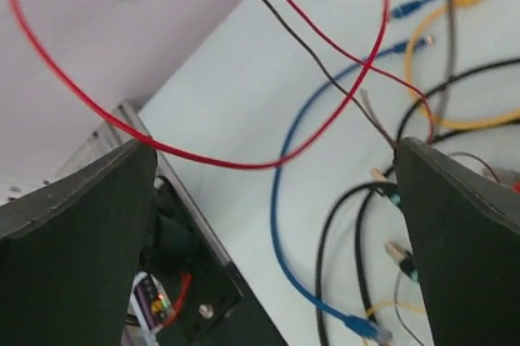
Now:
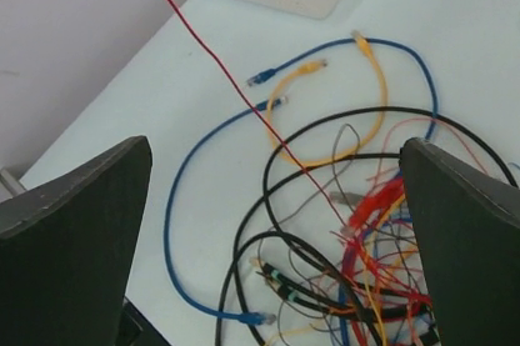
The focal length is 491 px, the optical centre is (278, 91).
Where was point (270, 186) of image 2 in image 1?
hidden
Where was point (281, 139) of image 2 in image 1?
[421, 91]
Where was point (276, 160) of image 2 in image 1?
[414, 117]
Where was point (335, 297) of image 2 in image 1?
hidden
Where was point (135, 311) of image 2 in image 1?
[237, 274]
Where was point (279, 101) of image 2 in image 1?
[423, 42]
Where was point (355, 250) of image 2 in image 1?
hidden
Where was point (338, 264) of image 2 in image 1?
hidden
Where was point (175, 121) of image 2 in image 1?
[296, 61]
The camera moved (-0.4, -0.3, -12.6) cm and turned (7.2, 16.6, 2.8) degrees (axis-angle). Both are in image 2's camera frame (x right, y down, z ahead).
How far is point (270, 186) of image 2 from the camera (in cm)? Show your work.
Match in image 1: hidden, so can't triangulate
Depth by eye: about 62.1 cm
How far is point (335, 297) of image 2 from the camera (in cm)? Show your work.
Match in image 1: hidden, so can't triangulate
Depth by eye: about 51.1 cm
